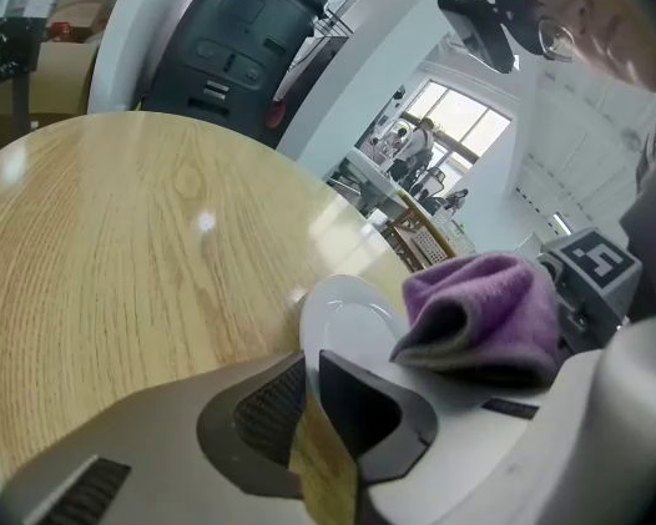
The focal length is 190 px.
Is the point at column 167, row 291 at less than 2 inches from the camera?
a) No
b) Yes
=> a)
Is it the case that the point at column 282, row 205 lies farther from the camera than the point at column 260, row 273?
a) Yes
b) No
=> a)
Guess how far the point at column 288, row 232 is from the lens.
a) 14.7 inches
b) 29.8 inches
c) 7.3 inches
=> c)
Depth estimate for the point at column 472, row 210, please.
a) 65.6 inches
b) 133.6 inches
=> b)
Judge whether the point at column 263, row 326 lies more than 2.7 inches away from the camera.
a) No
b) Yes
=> b)
